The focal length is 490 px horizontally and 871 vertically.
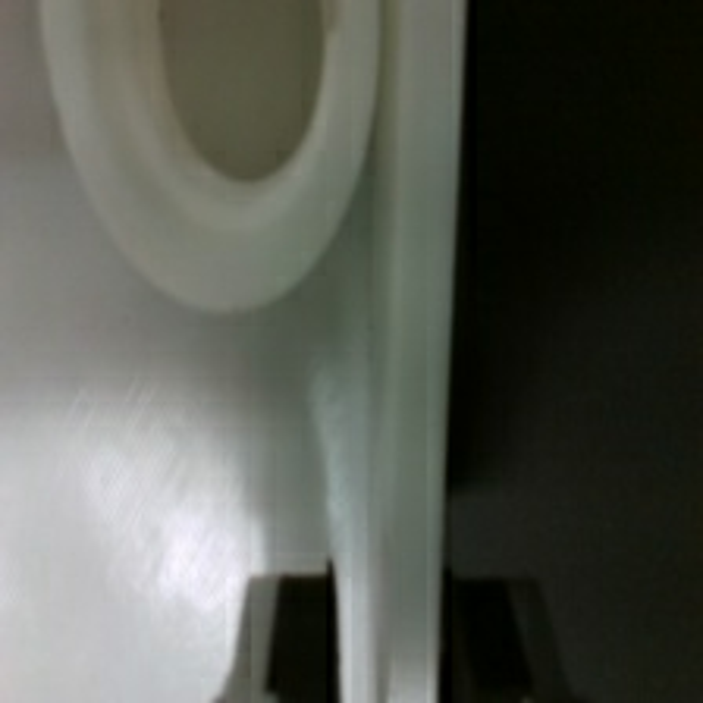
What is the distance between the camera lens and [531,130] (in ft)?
0.30

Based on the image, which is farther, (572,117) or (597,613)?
(597,613)

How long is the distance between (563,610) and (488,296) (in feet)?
0.15

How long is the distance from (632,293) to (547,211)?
0.068 feet

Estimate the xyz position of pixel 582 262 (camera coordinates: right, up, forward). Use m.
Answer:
(0.044, 0.009, 0.097)

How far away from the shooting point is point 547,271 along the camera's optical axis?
0.10 m

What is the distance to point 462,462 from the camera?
103 millimetres

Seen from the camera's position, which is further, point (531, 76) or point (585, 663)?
point (585, 663)

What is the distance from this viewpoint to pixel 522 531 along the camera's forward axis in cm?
10.7

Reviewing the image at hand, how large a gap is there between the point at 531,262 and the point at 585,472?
0.098 feet

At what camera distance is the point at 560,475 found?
0.346 feet

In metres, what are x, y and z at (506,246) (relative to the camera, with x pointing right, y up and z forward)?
(0.029, 0.011, 0.096)

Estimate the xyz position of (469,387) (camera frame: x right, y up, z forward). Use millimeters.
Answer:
(23, -5, 100)

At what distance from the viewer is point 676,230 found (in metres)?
0.10

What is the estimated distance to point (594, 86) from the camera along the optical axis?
9.2 cm

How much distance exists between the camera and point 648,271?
0.10 metres

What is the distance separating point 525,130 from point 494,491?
4.2cm

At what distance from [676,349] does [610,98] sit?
0.111 feet

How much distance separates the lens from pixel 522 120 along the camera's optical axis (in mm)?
92
